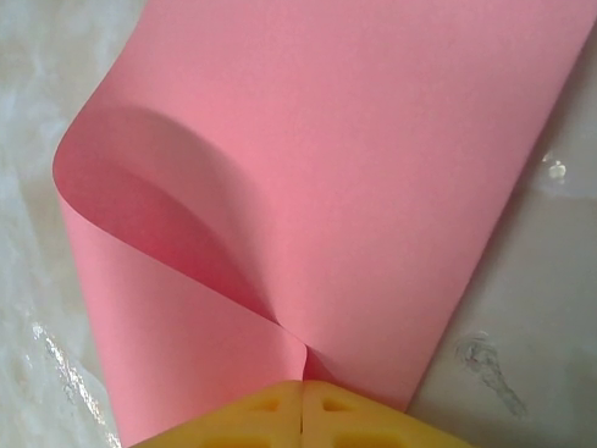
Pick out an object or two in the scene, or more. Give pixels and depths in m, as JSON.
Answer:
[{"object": "paper", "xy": [375, 109], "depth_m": 0.084}]

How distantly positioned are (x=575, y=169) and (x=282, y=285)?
5.5 centimetres

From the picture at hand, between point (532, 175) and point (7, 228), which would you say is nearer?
point (532, 175)

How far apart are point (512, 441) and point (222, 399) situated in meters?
0.059

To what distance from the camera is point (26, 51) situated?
0.149m

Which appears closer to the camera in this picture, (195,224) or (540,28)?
(540,28)

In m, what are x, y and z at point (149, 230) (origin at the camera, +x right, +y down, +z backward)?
(-0.037, 0.002, -0.119)

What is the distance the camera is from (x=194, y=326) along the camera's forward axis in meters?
0.109

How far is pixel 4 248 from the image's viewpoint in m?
0.164

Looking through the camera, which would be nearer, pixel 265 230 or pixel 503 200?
pixel 503 200

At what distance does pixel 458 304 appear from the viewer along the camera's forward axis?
78 mm

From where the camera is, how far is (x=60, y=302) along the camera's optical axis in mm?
146

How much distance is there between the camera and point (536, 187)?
7.0cm

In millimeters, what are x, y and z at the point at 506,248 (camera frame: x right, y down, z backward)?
(32, 4, -73)

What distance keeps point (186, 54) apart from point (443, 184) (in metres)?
0.063

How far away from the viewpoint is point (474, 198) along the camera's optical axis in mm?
76

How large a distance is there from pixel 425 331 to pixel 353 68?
1.87 inches

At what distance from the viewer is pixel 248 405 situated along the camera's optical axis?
0.079 m
